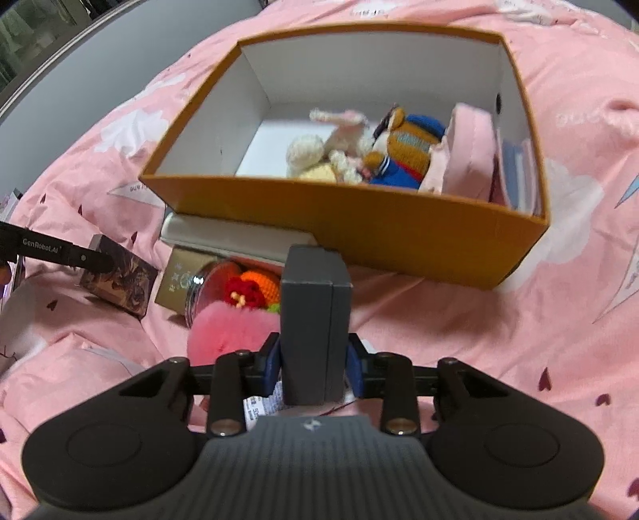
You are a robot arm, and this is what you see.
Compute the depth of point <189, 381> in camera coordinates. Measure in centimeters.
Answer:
8.4 centimetres
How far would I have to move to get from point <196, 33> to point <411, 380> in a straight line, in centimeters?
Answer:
202.5 centimetres
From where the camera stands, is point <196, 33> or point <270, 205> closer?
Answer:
point <270, 205>
